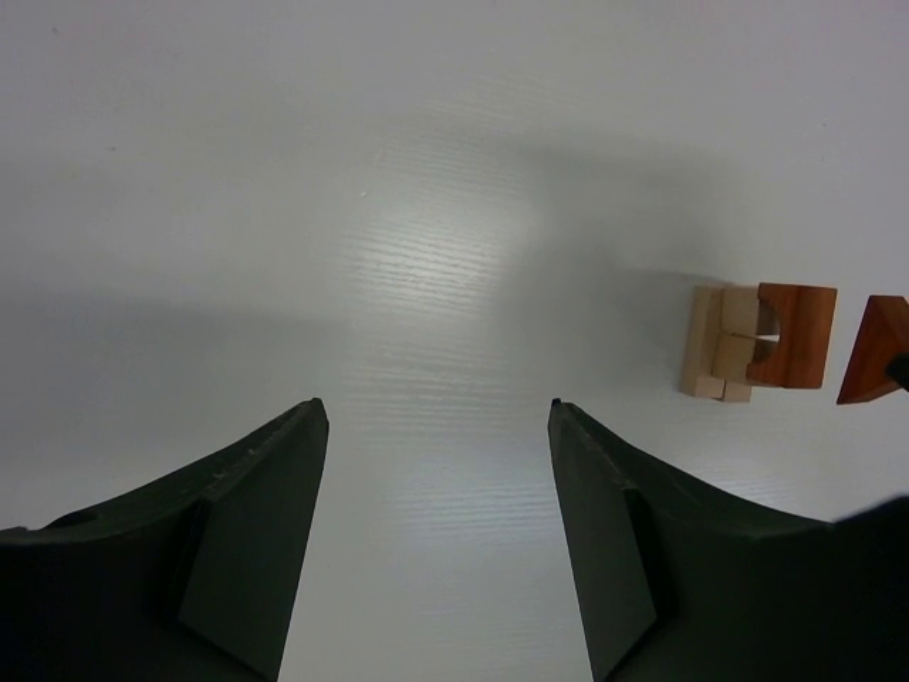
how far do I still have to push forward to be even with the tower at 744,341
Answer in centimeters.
I'd say 13.9 cm.
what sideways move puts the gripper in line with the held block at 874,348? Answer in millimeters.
212 mm to the right or so.
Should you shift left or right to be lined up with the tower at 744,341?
Right for the tower at 744,341.
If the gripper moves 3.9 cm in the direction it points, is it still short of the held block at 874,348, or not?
Yes.
